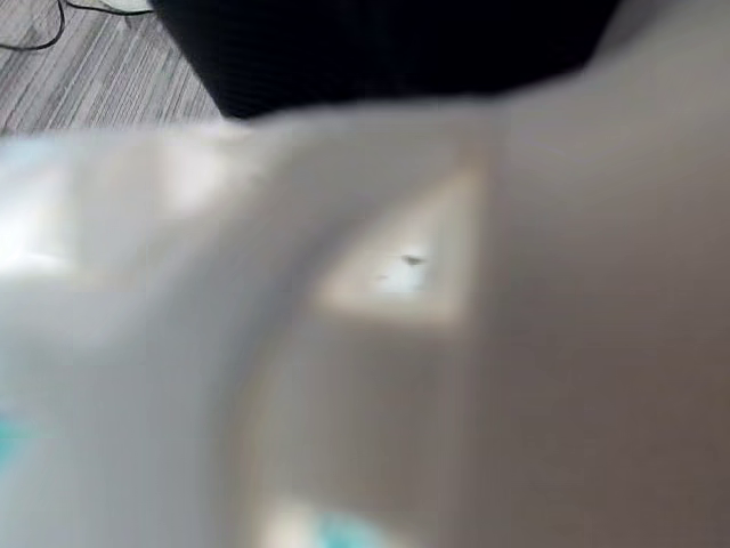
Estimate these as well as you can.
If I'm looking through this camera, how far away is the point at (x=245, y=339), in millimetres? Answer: That's 169 mm.
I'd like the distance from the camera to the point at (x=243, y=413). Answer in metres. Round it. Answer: 0.15 m or so.
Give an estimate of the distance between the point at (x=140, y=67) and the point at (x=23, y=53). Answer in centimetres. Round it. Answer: The distance is about 27 cm.
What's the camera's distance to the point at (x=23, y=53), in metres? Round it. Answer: Looks like 0.65 m.
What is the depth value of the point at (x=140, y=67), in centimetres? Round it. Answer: Roughly 88 cm from the viewpoint.
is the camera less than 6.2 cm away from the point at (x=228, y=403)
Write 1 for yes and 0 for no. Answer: 0
